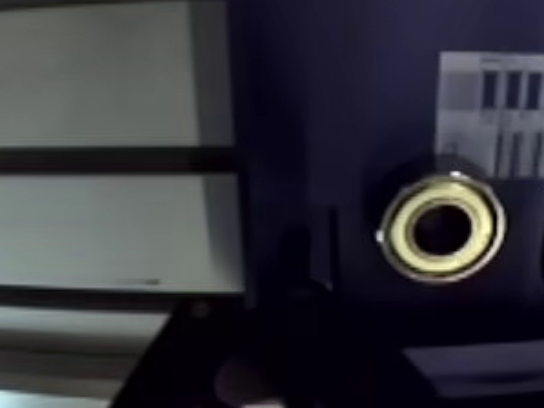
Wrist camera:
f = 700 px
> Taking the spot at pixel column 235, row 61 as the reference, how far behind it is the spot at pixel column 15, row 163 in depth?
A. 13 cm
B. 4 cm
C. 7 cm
B
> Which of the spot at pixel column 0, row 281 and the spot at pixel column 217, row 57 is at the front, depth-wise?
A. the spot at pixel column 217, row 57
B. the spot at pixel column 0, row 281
A
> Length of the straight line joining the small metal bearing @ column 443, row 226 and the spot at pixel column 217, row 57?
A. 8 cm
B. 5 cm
A
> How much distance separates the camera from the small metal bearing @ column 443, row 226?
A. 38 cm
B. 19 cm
B
